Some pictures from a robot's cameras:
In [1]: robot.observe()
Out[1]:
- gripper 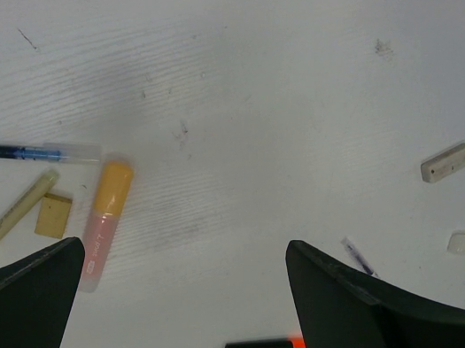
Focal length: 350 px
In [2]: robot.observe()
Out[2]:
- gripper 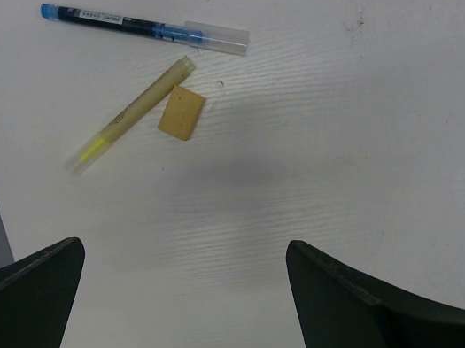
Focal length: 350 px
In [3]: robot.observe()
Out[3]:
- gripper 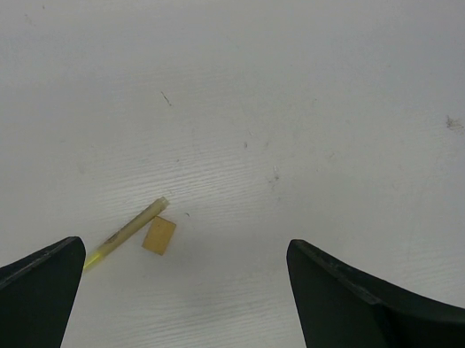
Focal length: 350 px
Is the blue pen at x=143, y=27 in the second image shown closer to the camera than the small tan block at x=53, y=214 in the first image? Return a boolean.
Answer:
true
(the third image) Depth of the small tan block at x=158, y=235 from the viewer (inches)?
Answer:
about 12.9 in
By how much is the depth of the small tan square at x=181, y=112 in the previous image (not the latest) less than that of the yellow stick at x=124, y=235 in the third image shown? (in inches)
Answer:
3.8 in
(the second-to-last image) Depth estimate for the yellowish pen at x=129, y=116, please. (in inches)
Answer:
about 9.5 in
